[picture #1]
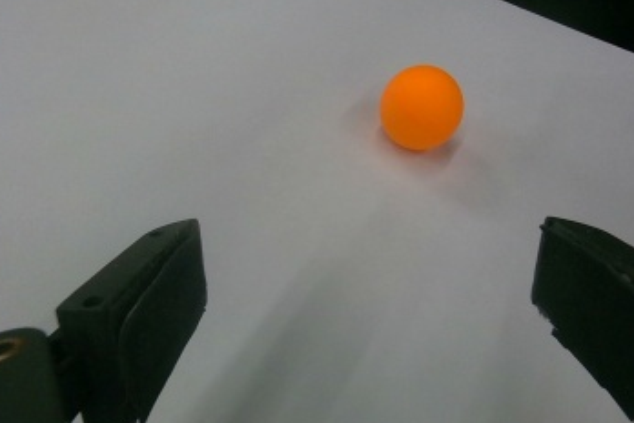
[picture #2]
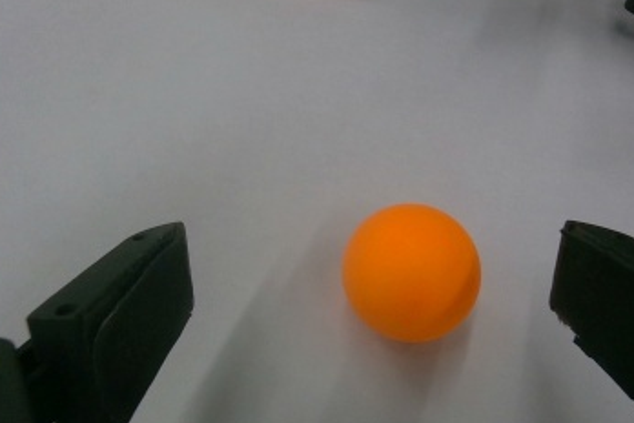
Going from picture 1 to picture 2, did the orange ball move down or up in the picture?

Down

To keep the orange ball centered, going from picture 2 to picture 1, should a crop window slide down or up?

Up

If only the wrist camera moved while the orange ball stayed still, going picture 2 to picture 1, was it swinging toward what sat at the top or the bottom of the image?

The bottom

